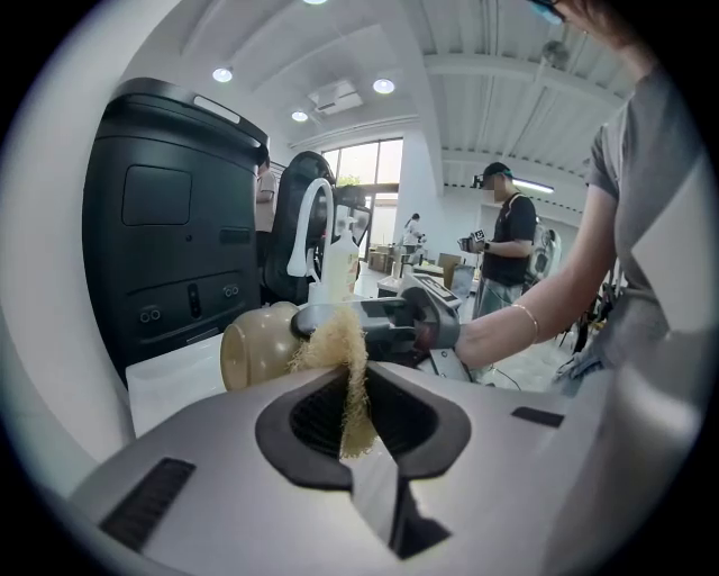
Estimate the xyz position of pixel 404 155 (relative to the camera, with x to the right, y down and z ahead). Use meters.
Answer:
(1.368, -3.693, 4.141)

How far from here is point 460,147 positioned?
2554 millimetres

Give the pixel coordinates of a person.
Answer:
(509, 241)

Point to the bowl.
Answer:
(260, 349)

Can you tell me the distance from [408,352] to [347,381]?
79mm

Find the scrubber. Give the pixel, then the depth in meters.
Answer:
(354, 377), 0.097 meters

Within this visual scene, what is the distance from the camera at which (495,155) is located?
2360mm

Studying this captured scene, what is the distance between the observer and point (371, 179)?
5.215 meters

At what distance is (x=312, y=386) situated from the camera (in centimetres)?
7.5

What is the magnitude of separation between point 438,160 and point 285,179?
133.20 inches

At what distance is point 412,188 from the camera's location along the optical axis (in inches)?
171.95

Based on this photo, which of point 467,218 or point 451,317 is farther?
point 467,218

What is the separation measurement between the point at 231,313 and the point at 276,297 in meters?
0.365

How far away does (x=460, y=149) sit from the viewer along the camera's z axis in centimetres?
259.0

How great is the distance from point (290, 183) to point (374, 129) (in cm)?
578.3

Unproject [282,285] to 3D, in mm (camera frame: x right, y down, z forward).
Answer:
(-381, 11, 814)

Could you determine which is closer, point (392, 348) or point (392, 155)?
point (392, 348)

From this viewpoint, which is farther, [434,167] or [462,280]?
[462,280]

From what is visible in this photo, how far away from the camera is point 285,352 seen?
0.114 metres

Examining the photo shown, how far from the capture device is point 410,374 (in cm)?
8.5
